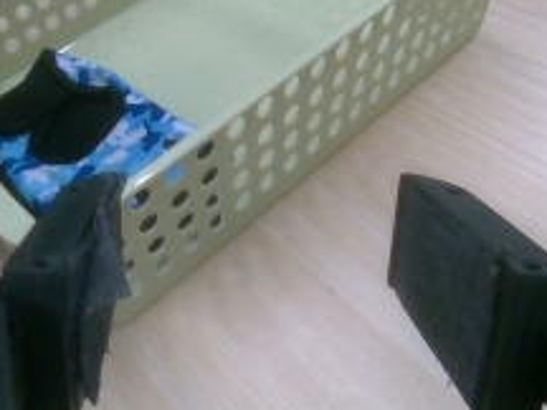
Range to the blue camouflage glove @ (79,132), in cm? 26.0
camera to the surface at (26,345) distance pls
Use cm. 6.8
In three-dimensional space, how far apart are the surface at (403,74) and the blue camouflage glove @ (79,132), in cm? 16.6
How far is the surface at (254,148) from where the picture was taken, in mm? 219
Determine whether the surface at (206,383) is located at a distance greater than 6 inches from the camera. yes
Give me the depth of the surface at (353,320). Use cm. 23.3
